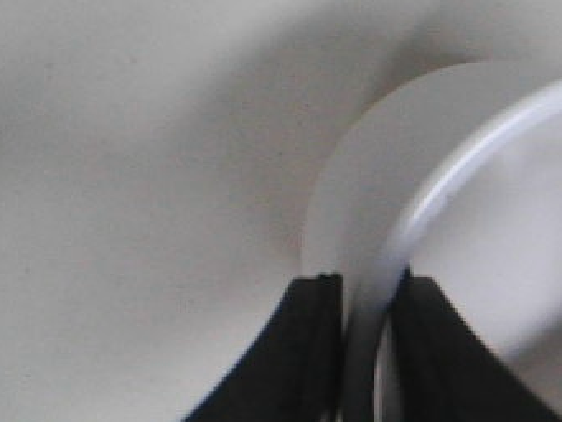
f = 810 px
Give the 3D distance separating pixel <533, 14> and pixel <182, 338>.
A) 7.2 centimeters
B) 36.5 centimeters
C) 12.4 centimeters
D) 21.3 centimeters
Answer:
C)
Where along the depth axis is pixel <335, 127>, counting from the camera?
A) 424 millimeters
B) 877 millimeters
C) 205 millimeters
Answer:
C)
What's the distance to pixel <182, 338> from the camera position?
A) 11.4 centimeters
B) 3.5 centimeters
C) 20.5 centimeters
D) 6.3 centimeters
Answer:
C)
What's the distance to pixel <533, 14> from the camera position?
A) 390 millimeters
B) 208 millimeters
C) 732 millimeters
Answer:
B)
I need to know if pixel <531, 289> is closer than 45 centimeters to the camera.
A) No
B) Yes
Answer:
B)
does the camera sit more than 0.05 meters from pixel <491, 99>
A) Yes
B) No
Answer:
A)
